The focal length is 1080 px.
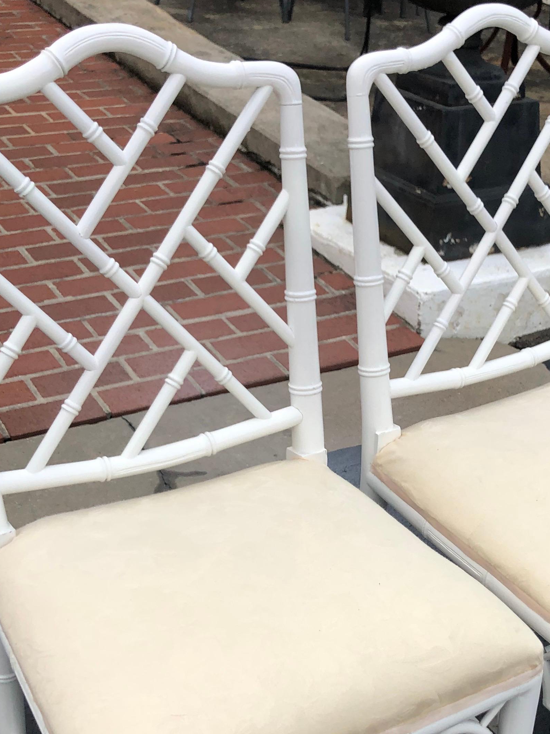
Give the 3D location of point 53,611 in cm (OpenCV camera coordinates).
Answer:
(-26, 29, 128)

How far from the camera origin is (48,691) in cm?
119

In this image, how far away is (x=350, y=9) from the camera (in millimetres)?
6587

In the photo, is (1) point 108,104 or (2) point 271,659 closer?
(2) point 271,659

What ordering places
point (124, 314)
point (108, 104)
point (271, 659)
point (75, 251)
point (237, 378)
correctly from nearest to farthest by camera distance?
point (271, 659) → point (124, 314) → point (237, 378) → point (75, 251) → point (108, 104)

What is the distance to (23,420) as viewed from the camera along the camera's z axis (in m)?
2.63

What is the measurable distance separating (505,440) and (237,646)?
1.98ft

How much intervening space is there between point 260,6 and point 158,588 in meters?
5.87

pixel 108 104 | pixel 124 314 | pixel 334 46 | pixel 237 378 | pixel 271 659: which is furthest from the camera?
pixel 334 46

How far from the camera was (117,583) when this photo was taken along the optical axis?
4.27 ft

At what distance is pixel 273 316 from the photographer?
1585 millimetres

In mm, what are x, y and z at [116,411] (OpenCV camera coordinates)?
(-382, 110, 2675)

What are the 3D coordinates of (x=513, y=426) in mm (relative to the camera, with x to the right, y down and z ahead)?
(369, 91, 1653)

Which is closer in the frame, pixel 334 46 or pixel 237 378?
pixel 237 378

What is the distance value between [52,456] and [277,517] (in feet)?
3.76

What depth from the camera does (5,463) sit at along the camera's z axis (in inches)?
96.7

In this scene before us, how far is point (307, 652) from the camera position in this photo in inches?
46.9

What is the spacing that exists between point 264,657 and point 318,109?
337 cm

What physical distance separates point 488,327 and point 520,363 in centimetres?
138

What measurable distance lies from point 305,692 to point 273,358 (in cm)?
182

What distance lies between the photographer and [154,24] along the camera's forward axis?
5.27 metres

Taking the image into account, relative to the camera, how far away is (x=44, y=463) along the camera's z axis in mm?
1452

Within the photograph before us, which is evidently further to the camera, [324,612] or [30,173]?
[30,173]
